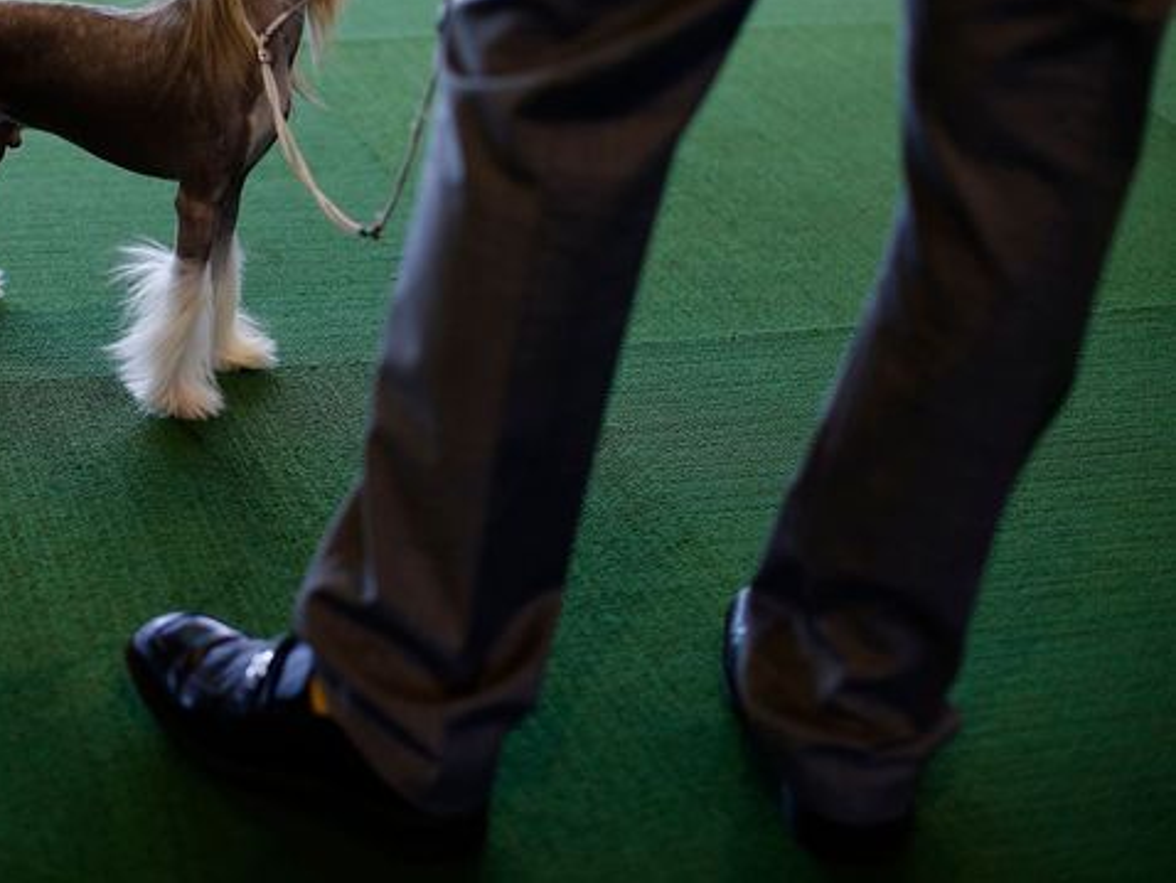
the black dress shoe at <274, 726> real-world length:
25 cm
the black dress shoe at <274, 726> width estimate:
9 cm
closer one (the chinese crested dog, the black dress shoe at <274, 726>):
the black dress shoe
